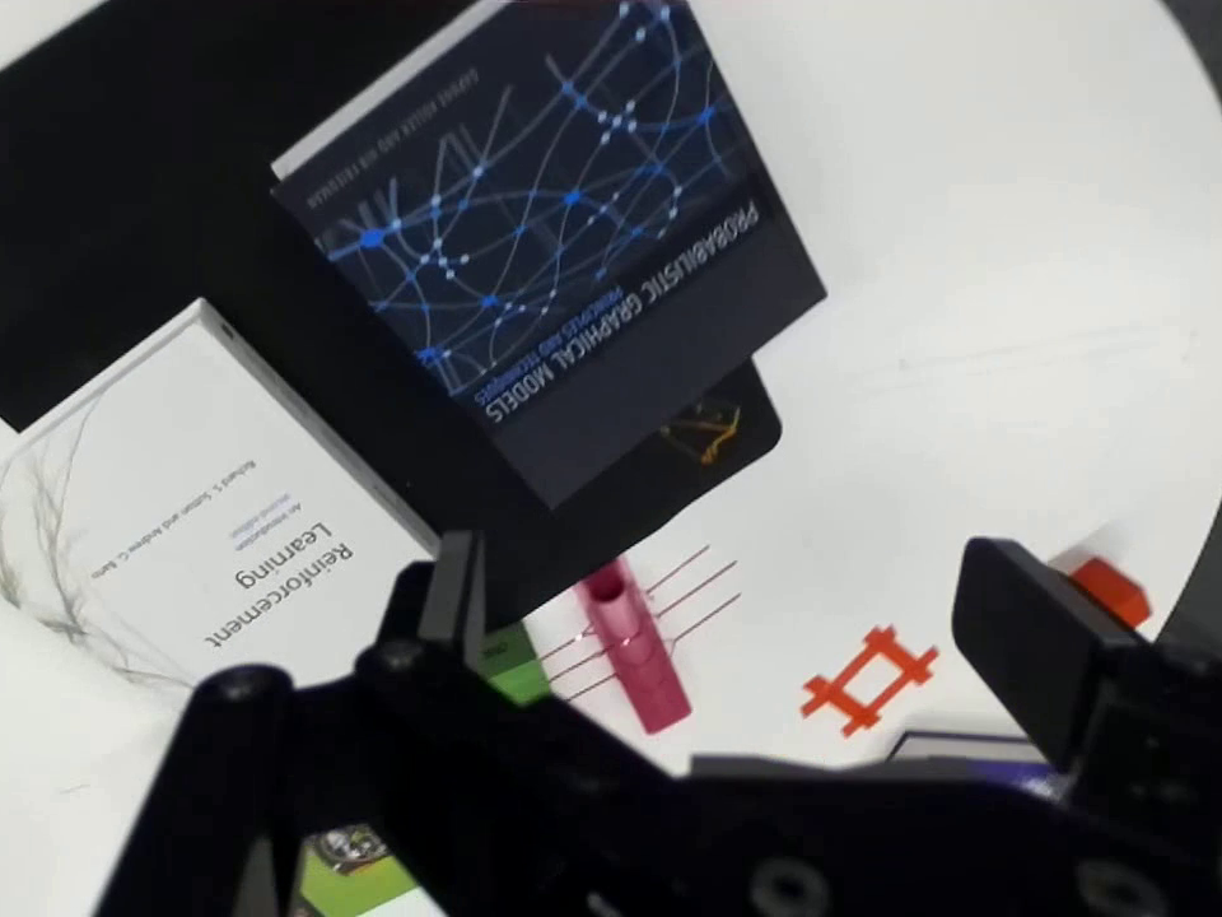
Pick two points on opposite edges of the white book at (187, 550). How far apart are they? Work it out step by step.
Real size ≈ 18.7 cm
Edges: (88, 650), (319, 419)
Size in pixels = √((319 − 88)² + (650 − 419)²) = 327 px
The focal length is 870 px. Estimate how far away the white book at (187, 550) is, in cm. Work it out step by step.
Distance = focal length × real size / size in pixels = 870 × 18.7 / 327 = 49.8 cm
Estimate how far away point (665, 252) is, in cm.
46.4
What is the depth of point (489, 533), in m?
0.573
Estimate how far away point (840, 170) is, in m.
0.524
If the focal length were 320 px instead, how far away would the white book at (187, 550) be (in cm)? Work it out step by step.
Distance = focal length × real size / size in pixels = 320 × 18.7 / 327 = 18.3 cm
